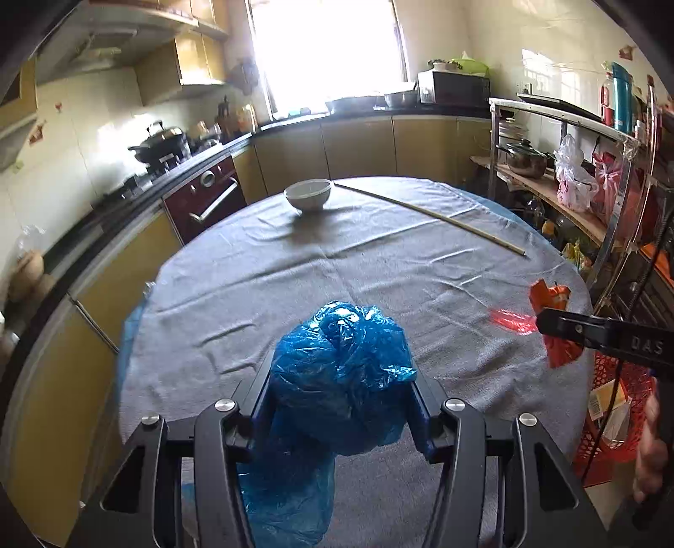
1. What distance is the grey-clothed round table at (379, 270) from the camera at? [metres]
It's about 0.403 m away.
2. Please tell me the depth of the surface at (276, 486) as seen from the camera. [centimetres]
Looks like 7.6 cm.
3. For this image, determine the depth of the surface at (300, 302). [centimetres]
Roughly 37.7 cm from the viewpoint.
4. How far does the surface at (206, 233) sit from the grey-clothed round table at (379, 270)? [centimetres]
The distance is about 50.9 cm.
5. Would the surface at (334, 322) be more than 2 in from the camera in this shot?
Yes
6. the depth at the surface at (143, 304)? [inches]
It's about 17.2 in away.
